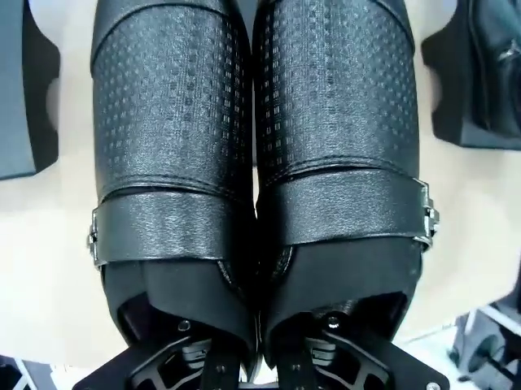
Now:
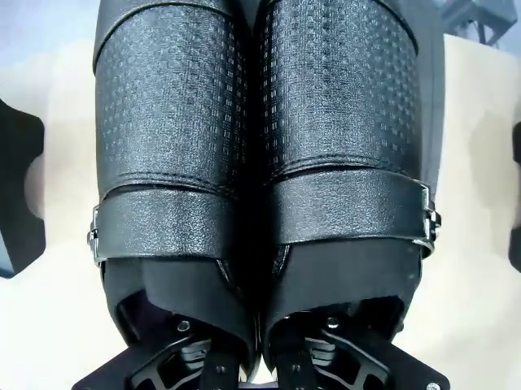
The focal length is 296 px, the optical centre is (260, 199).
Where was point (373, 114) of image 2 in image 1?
moved
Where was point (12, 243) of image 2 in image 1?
[35, 144]
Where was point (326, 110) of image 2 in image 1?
moved
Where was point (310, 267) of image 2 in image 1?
moved
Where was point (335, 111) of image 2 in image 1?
moved
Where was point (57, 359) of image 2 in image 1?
[62, 276]
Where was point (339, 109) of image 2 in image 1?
moved
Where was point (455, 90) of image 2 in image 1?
hidden
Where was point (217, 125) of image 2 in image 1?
moved
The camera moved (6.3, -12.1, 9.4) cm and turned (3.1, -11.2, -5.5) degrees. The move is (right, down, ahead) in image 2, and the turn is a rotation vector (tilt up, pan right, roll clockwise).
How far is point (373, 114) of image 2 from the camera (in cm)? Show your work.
Same point in image 1: it moved, so can't triangulate
Depth: about 9.0 cm
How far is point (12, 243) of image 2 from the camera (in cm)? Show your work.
Same point in image 1: (35, 144)
Lens distortion: too large to triangulate
Depth: about 23.7 cm
